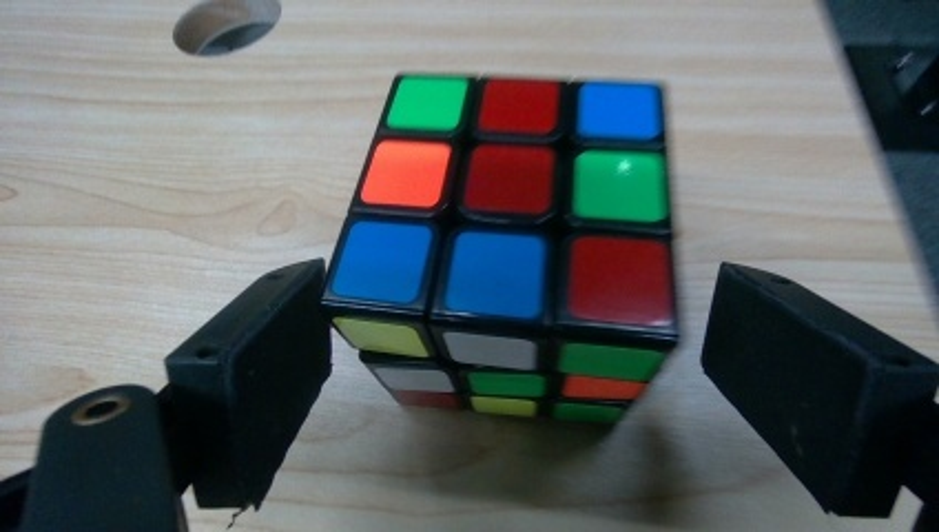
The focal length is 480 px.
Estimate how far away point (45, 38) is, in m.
0.224
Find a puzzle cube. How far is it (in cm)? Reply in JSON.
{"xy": [510, 222], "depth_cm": 7.7}
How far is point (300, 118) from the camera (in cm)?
18.1
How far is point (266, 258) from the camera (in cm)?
15.0
